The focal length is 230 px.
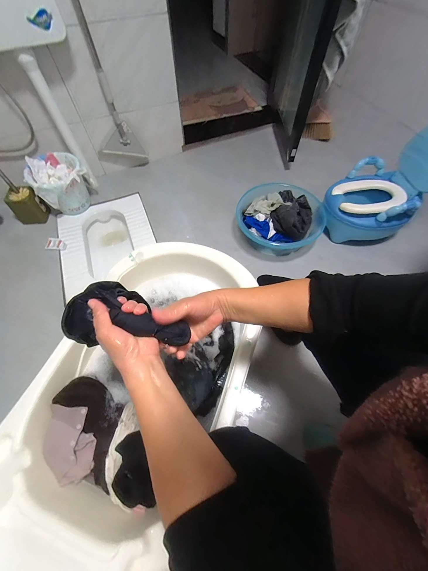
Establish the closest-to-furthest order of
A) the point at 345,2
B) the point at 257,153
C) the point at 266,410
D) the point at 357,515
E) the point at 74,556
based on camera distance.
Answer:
the point at 357,515 → the point at 74,556 → the point at 266,410 → the point at 345,2 → the point at 257,153

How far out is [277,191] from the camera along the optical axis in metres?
1.041

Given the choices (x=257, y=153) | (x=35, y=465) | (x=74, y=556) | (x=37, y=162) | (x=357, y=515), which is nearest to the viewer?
(x=357, y=515)

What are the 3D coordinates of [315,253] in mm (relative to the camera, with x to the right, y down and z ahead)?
(447, -143, 1024)

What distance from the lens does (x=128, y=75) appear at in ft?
3.682

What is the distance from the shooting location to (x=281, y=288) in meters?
0.374

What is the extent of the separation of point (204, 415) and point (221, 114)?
180.9 cm

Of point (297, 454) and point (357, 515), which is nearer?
point (357, 515)

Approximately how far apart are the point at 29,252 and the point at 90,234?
11.10 inches

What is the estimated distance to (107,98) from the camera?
41.79 inches

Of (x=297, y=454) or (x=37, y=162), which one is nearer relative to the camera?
(x=297, y=454)

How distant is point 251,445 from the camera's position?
37.7cm

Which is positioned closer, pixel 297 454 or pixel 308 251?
pixel 297 454

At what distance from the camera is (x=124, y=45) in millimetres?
1029

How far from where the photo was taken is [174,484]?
0.802 feet

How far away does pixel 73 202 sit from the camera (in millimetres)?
1141

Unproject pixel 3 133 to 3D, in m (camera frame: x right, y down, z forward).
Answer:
(-0.948, -0.681, 1.041)

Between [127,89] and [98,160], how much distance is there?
0.372 metres

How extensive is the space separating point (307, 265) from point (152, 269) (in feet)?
2.150

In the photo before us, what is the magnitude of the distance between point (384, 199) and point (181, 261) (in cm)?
88.6

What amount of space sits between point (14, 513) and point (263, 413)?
0.613 m

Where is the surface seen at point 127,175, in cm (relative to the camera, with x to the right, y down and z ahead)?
(-50.6, -64.5, 135.9)

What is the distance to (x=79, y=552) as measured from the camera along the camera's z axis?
0.439m
